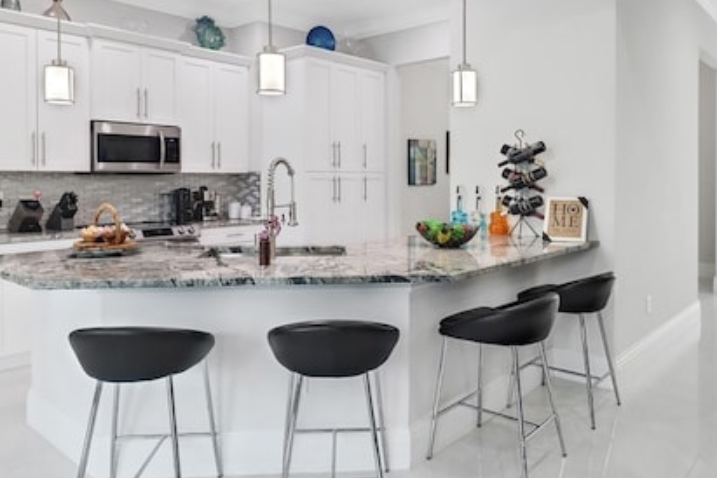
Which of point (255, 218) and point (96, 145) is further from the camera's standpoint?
point (255, 218)

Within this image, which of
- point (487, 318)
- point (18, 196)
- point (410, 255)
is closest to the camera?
point (487, 318)

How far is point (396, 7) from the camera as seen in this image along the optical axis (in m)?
5.75

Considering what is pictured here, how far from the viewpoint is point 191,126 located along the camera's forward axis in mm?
5478

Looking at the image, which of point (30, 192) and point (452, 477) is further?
point (30, 192)

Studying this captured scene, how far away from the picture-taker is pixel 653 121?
165 inches

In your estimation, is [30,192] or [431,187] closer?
[30,192]

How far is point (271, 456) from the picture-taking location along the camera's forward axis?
2.70 metres

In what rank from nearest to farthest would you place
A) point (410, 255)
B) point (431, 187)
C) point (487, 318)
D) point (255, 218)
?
point (487, 318) < point (410, 255) < point (255, 218) < point (431, 187)

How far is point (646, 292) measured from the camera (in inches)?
166

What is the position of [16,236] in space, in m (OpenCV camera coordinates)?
(-2.37, -0.02, 4.38)

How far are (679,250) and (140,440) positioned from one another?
4119 mm

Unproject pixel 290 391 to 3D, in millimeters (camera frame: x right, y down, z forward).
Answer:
(-270, 606, 2516)

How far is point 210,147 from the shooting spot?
5628 mm

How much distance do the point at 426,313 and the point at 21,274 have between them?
5.46 ft

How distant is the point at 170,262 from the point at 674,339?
12.3ft

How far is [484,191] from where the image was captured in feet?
14.0

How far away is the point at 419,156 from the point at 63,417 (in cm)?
513

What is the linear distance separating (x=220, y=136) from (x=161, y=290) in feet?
10.9

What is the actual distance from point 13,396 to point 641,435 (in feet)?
11.4

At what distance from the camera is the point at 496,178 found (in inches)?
165

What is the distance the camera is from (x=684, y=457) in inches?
110

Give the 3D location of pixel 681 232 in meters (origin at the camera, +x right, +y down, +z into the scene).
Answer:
(2.57, -0.05, 4.85)
